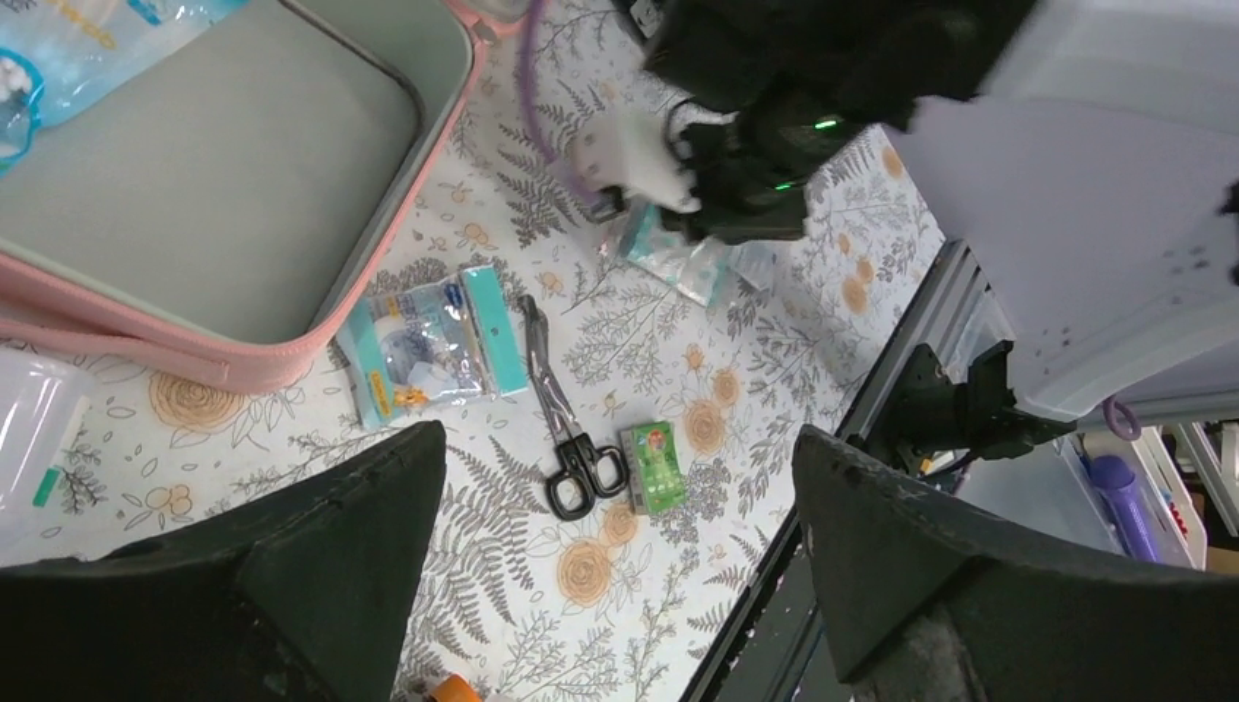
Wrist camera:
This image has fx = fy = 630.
1. To set a block down between the green packet at x=656, y=483 and the blue packet at x=427, y=337 in the image, which side of the blue packet at x=427, y=337 should it go on, right or left?
Right.
2. A scan reads the image's pixels row by row starting from the top. Which does it reach first, the scissors at x=579, y=454 or the blue packet at x=427, y=337?
The blue packet.
3. If the robot collected items in top-down order as shown in the photo, which of the green packet at x=656, y=483 or the blue packet at x=427, y=337 would be collected earlier?
The blue packet.
